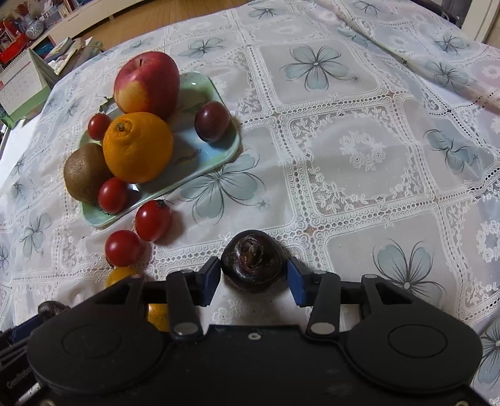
1. If the aim is to nudge the chestnut located at x=252, y=259 so it ends up nearer the red tomato located at x=153, y=217, should the gripper contact the chestnut located at x=252, y=259 on its left or right side from the camera's perspective?
right
2. Is the chestnut located at x=252, y=259's pixel column index in the image higher than the red tomato located at x=153, y=217's?
yes
3. Comparing closeness to the camera, which of these claims is accurate: the chestnut located at x=252, y=259 is nearer or the dark red fruit located at x=212, y=119 is nearer?
the chestnut is nearer
4. Suppose the arm on whichever side of the frame is closer handles the apple located at x=148, y=82. Is that the left-side arm?
yes
